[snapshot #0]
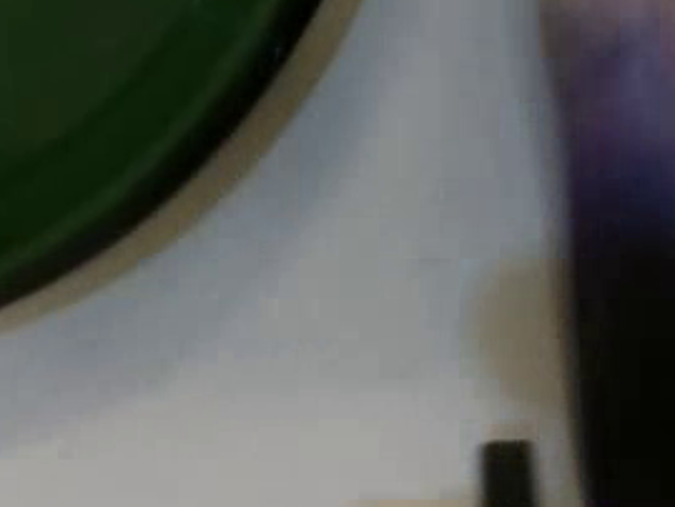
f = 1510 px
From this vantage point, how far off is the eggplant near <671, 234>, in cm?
22.8 centimetres

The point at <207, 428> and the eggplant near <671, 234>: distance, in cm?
8.9 centimetres

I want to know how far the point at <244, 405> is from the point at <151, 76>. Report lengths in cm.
6.0 centimetres

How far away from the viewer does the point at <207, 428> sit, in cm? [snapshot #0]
26.6 centimetres

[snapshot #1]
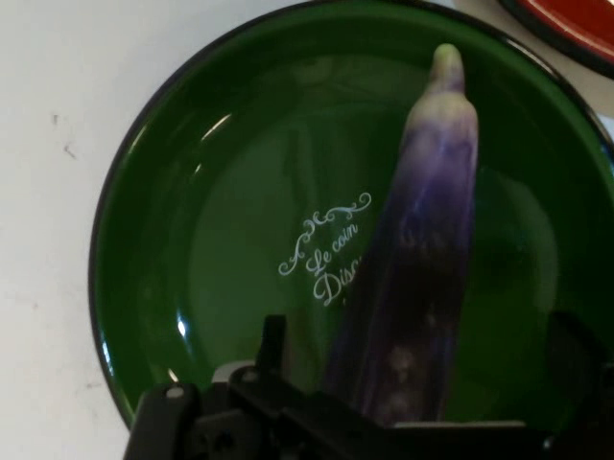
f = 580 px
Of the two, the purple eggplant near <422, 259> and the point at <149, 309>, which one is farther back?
the point at <149, 309>

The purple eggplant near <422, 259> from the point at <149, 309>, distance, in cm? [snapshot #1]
13.5 centimetres

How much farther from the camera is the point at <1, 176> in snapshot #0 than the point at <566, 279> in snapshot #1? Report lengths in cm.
3.4 centimetres

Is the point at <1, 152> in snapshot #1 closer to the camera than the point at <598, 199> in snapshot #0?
no

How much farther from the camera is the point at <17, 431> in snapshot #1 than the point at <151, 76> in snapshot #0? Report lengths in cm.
7.2 centimetres

